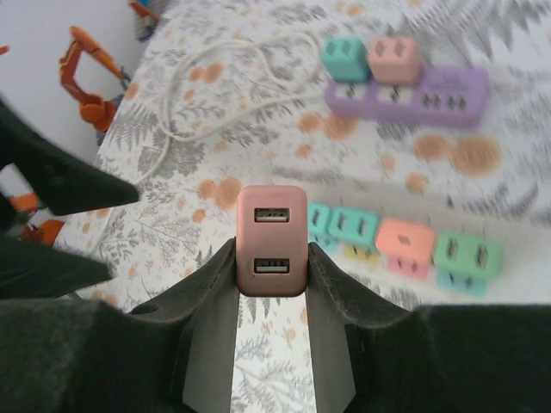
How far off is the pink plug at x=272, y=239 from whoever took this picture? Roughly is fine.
Close to 12 cm.
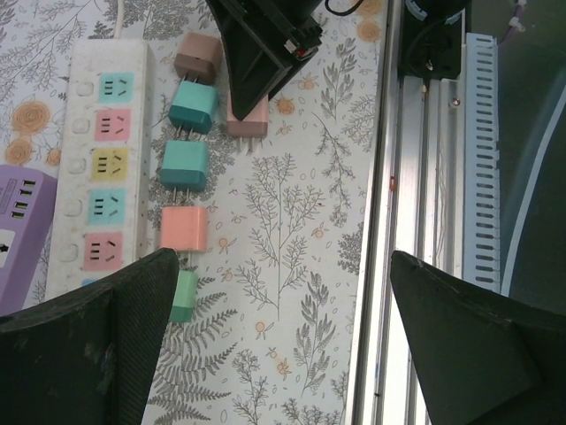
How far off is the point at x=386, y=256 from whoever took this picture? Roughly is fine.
Close to 35 cm.
